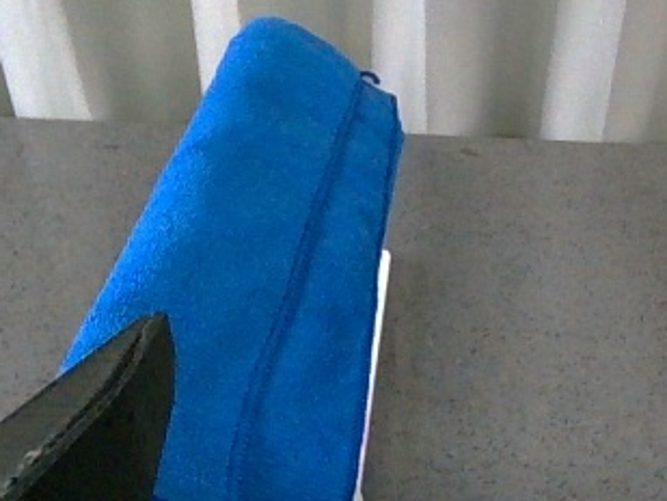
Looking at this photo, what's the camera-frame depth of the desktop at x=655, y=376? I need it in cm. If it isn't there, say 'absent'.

48.3 cm.

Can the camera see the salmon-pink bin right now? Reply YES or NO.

NO.

